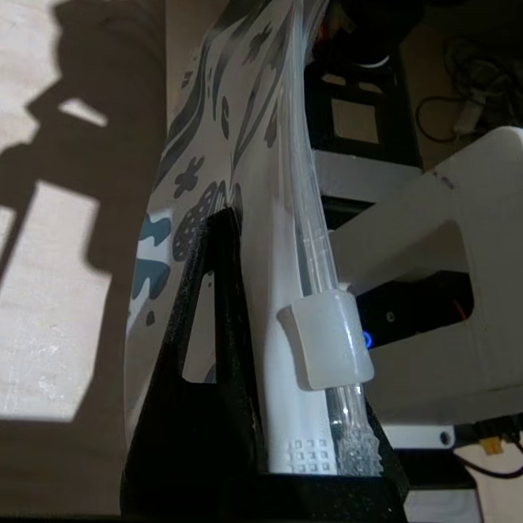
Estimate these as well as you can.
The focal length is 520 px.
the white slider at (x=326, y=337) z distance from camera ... 7 centimeters
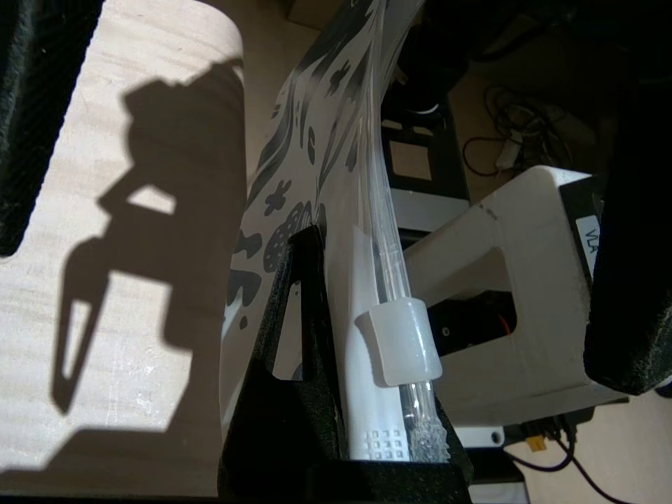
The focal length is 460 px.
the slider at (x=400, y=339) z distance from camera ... 7 centimeters
